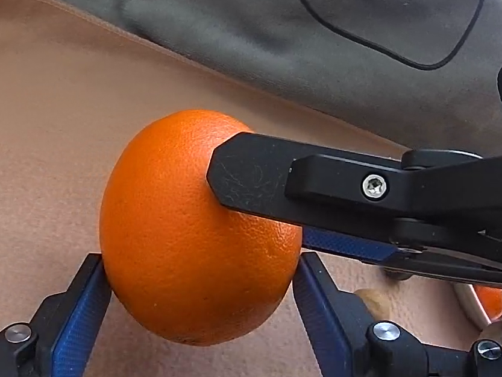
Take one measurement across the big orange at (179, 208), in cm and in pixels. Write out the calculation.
True size ≈ 6.6 cm
Endpoints: (140, 132), (245, 333)
Size in pixels = √((245 − 140)² + (333 − 132)²) = 227 px
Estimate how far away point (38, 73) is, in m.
0.20
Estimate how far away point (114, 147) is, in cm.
19.0
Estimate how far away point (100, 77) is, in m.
0.21
